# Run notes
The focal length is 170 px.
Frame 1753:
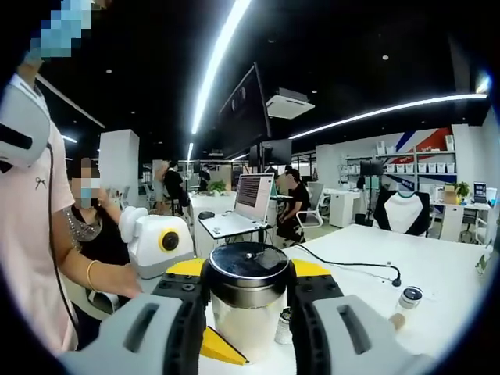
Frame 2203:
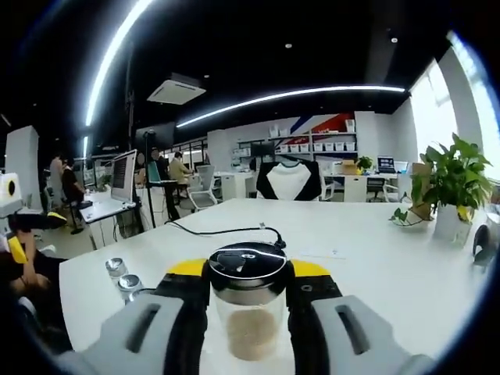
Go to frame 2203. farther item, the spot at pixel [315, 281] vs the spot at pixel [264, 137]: the spot at pixel [264, 137]
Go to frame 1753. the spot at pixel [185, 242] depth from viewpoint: 0.17 m
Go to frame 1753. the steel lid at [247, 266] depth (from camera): 0.09 m
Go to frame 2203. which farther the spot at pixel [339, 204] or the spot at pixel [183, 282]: the spot at pixel [339, 204]
